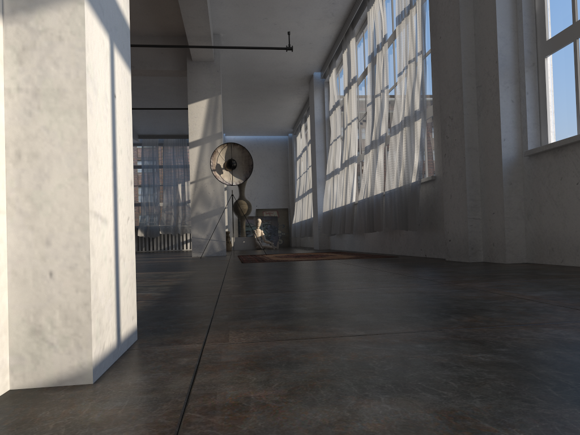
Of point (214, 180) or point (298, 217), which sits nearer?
point (214, 180)

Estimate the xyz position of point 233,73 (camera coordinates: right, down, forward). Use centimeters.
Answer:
(-174, -343, 1113)

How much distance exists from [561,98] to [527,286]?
2057 millimetres

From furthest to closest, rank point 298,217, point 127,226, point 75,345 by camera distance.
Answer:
point 298,217, point 127,226, point 75,345

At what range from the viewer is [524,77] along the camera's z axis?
3903 mm

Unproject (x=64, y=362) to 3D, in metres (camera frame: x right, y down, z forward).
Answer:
(-0.43, 0.23, 0.87)

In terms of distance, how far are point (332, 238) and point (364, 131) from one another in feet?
10.2

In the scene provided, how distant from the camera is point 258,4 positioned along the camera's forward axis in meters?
7.90

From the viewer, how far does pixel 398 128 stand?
20.1 ft

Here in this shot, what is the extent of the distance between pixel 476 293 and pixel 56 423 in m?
1.67

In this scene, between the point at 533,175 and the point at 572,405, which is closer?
the point at 572,405

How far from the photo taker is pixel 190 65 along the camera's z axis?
29.2 feet

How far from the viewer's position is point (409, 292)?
83.9 inches

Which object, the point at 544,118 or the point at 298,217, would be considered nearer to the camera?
the point at 544,118

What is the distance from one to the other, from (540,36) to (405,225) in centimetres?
236

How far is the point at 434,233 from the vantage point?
5320mm

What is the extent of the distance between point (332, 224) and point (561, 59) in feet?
21.3

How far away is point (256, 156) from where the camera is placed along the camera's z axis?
706 inches

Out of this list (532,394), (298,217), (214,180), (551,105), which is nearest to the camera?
(532,394)

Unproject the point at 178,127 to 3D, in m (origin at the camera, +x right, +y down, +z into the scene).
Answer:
(-4.25, -3.24, 16.06)

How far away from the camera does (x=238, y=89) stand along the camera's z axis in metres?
12.3

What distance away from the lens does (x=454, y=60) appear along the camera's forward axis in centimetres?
443

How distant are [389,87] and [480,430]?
271 inches
